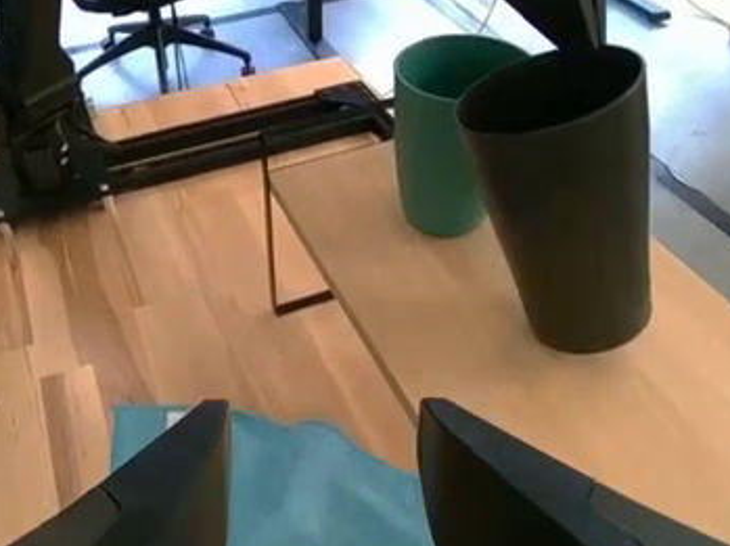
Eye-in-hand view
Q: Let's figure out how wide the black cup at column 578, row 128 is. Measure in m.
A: Maybe 0.066 m.
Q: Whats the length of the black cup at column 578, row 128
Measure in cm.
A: Around 14.6 cm, longest side.
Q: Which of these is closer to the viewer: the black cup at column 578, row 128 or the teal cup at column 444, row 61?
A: The closer one is the black cup.
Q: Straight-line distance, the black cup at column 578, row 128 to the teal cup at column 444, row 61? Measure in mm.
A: They're about 168 mm apart.
